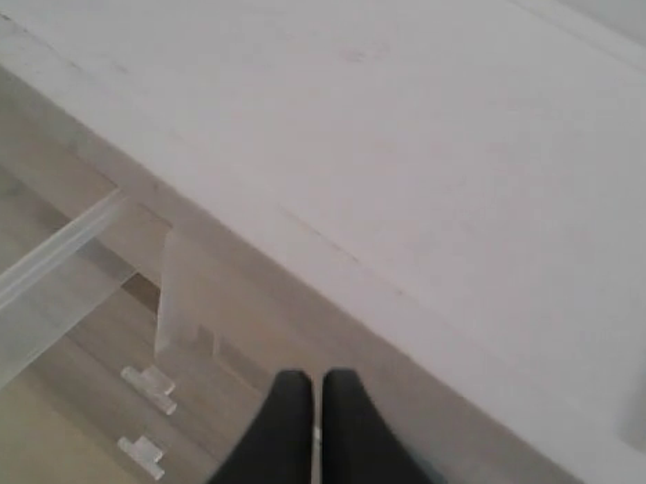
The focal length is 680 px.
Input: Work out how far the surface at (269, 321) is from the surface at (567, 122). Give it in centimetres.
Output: 15.6 centimetres
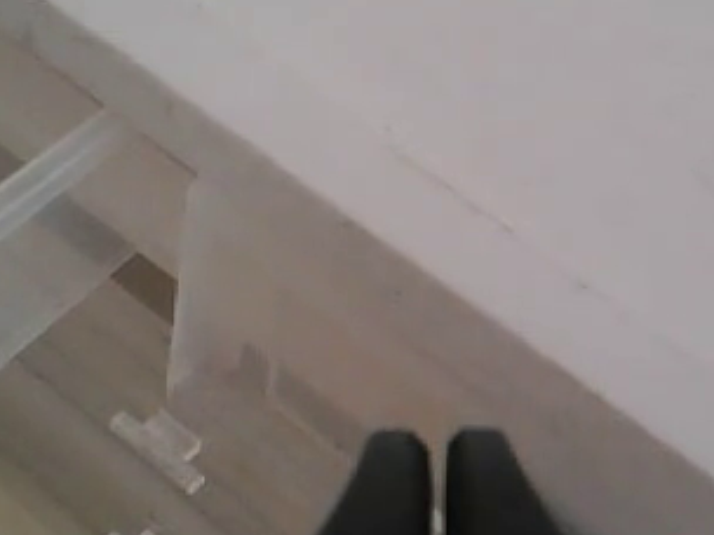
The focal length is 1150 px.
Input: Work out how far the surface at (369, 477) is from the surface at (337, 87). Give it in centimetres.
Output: 13.2 centimetres
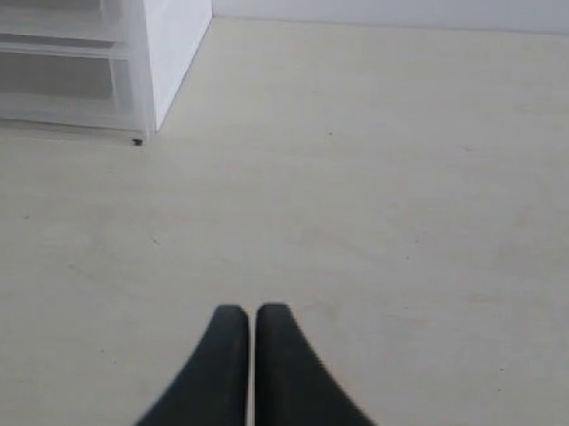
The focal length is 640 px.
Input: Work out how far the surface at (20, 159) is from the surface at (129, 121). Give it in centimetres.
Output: 8.2 centimetres
